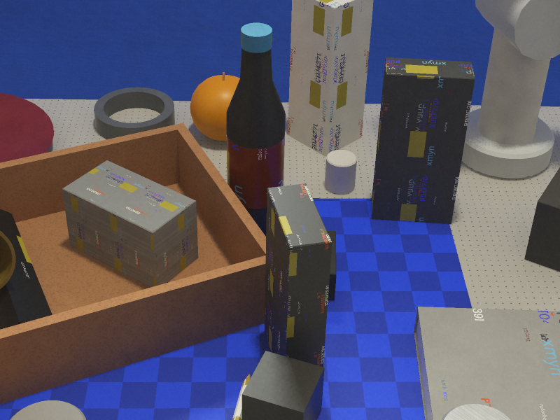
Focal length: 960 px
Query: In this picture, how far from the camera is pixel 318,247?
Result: Approx. 0.756 m.
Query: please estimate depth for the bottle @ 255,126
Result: Approx. 0.943 m.
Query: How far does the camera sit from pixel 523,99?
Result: Approx. 1.087 m.
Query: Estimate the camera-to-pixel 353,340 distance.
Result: Approx. 0.906 m.
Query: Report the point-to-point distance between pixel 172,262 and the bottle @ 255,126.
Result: Approx. 0.159 m.
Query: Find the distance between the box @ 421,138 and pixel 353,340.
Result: Approx. 0.229 m.
